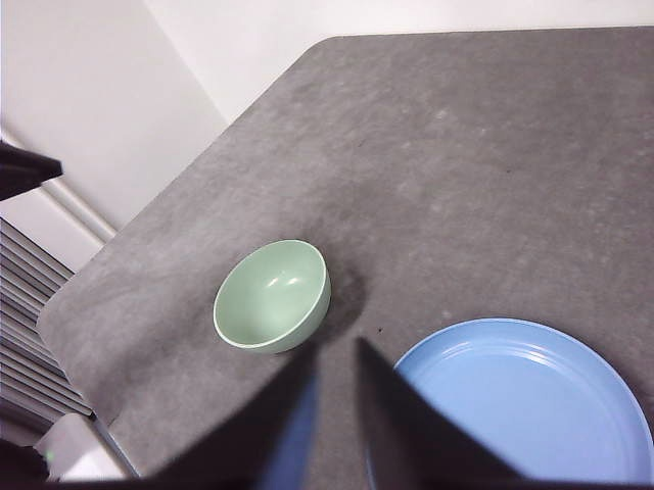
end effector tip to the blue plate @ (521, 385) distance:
31.1 cm
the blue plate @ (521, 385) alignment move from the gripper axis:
15.3 cm right, 17.4 cm down
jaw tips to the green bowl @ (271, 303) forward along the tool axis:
38.1 cm
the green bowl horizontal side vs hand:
left
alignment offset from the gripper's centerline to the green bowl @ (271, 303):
7.6 cm left, 19.3 cm down
